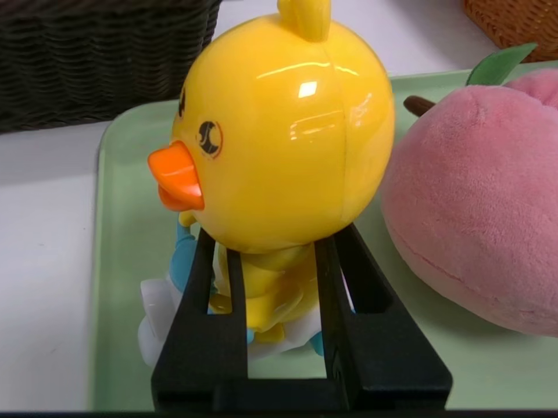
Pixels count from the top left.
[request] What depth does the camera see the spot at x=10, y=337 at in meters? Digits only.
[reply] 0.161
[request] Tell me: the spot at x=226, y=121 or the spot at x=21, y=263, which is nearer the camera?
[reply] spot at x=226, y=121
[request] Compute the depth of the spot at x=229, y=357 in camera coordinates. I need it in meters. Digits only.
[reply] 0.092
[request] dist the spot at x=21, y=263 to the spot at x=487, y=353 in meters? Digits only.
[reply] 0.231
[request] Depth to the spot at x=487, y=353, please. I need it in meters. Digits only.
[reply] 0.176
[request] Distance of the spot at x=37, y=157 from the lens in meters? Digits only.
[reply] 0.227
